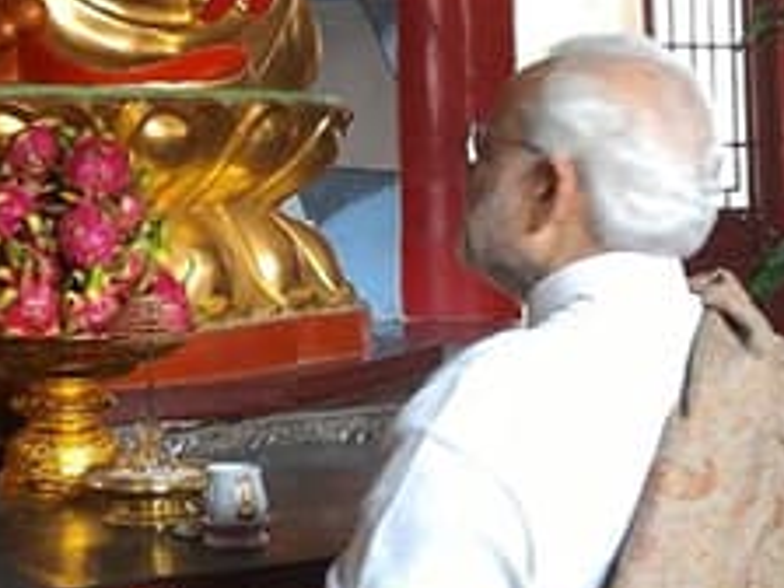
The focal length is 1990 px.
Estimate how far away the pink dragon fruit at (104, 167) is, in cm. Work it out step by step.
Edges: (66, 167), (131, 168)
True span ≈ 7.9 cm
Apparent span = √((131 − 66)² + (168 − 167)²) = 65 px
Distance from the camera = focal length × true span / apparent span = 1990 × 7.9 / 65 = 241.9 cm
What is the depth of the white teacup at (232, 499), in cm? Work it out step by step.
Edges: (235, 460), (235, 529)
True span ≈ 7.0 cm
Apparent span = 529 − 460 = 69 px
Distance from the camera = focal length × true span / apparent span = 1990 × 7.0 / 69 = 201.9 cm
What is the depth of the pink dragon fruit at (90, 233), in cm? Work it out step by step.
Edges: (87, 200), (87, 267)
True span ≈ 8.0 cm
Apparent span = 267 − 200 = 67 px
Distance from the camera = focal length × true span / apparent span = 1990 × 8.0 / 67 = 237.6 cm
